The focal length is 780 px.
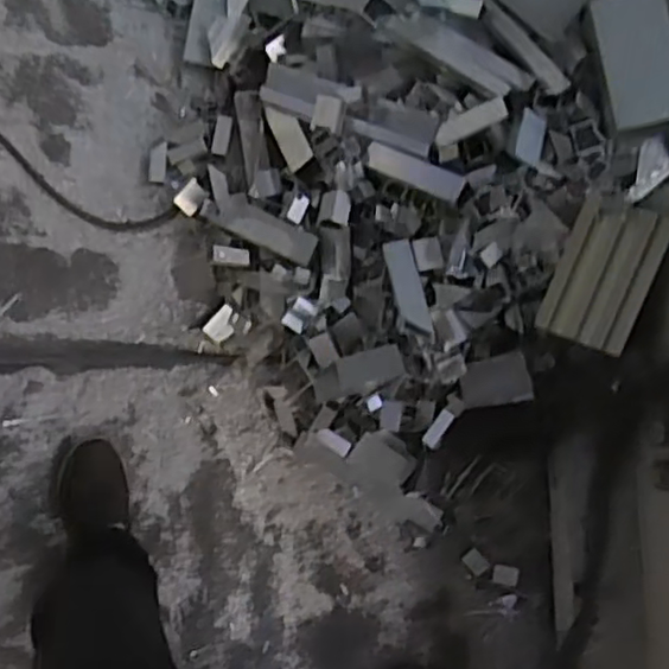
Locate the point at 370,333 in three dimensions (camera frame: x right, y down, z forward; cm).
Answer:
(6.0, 0.0, 130.2)

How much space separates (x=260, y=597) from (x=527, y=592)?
1.485 ft

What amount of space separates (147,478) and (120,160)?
0.54 m

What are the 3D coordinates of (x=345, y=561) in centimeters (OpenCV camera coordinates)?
(1.9, 38.8, 131.8)

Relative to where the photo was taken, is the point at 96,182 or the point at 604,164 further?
the point at 96,182

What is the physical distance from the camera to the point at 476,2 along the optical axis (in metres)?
1.30

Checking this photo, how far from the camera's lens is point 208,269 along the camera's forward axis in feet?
4.31

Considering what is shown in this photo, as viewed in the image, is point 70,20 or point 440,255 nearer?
point 440,255

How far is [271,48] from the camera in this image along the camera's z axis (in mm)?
1363

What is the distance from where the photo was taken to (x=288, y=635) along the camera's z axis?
1.28 metres

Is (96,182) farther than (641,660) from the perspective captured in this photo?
Yes

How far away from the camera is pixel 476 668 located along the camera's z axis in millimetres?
1317

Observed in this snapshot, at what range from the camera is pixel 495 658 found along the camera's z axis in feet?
4.31

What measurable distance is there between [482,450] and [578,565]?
234 mm

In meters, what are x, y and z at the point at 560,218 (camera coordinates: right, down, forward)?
(0.348, -0.177, 1.228)

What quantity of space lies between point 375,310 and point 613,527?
50.8 cm

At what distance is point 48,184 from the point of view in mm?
1308

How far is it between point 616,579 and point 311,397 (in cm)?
56.1

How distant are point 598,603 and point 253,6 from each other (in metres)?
1.12

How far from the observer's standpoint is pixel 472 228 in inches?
47.29

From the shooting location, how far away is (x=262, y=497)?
1.30 m
